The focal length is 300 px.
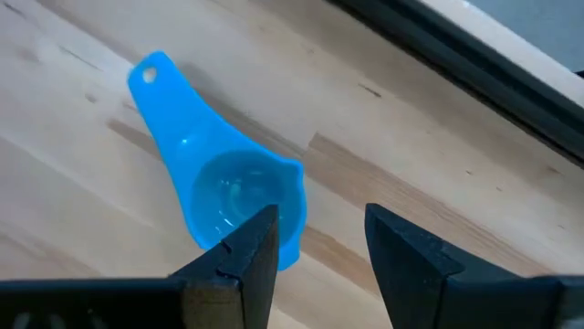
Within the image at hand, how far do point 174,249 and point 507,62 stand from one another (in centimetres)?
23.7

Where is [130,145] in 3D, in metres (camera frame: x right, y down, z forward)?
(-0.110, -0.013, 0.193)

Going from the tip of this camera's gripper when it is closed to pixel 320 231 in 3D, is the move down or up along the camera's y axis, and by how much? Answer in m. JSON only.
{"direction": "down", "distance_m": 0.024}

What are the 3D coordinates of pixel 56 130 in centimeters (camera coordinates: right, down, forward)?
(-15.9, -2.4, 19.4)

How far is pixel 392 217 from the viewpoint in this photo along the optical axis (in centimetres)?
9.2

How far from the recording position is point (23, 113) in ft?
0.634

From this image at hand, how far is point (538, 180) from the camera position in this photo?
187mm

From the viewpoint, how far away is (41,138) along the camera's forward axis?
19.5 centimetres

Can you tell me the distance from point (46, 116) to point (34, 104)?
0.011 meters

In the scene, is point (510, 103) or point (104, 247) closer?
point (510, 103)

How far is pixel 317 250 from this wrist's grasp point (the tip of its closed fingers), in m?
0.095

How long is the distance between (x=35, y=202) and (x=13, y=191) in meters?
0.016

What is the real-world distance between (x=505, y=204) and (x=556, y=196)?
0.032m

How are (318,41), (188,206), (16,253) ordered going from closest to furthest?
(188,206) < (318,41) < (16,253)

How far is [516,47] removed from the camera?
0.560ft

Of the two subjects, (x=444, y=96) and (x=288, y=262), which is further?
(x=444, y=96)

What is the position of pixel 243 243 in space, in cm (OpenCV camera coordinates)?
(-1.3, 1.9, 7.3)

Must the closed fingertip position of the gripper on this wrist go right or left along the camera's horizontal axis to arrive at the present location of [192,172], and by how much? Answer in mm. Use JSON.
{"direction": "left", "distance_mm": 67}

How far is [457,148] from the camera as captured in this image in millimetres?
187

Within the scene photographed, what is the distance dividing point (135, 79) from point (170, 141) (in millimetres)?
44

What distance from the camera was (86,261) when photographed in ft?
0.664

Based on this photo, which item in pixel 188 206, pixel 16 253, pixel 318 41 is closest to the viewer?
pixel 188 206

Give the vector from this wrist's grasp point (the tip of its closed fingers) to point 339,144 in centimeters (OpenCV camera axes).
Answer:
(1.6, -3.2, 8.0)

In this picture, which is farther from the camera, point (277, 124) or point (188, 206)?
point (277, 124)

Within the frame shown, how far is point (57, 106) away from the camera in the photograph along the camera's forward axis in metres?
0.192

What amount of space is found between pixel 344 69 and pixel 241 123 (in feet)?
0.240

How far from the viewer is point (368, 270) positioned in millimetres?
197
